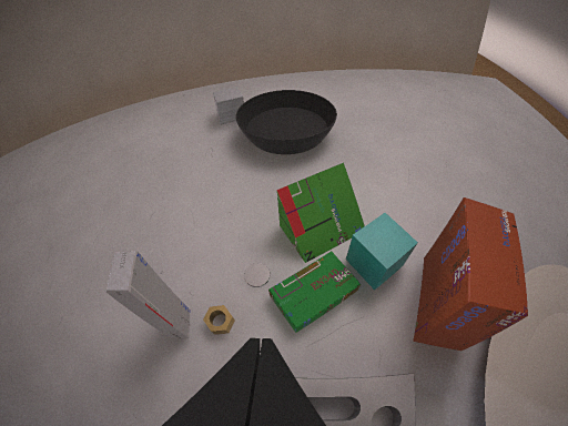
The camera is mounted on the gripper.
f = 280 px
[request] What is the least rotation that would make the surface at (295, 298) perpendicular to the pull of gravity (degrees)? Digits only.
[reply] 0
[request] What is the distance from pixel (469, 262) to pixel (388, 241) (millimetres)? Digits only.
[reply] 69
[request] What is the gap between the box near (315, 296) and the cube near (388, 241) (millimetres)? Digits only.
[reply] 10
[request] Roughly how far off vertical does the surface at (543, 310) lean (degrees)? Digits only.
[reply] 71
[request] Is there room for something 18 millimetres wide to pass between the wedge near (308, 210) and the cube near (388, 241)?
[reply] No
